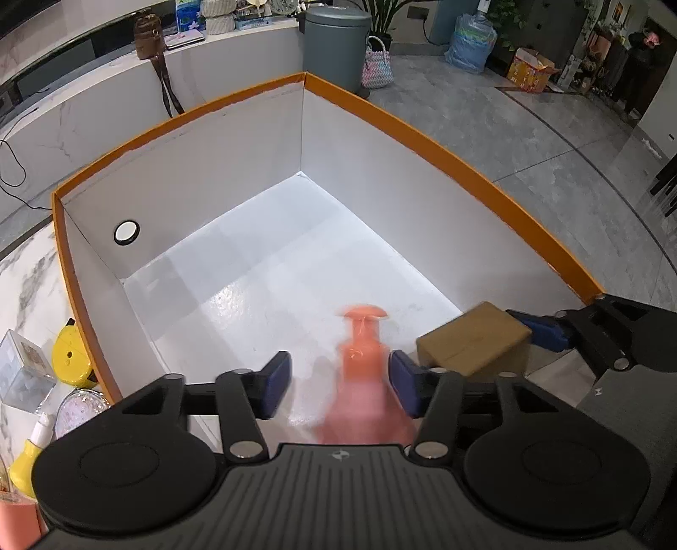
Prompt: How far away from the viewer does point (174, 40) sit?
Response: 80.6 cm

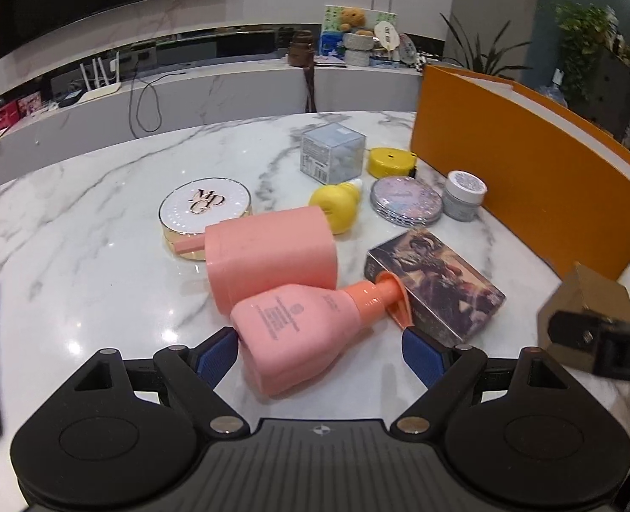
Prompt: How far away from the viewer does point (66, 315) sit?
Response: 18.3 cm

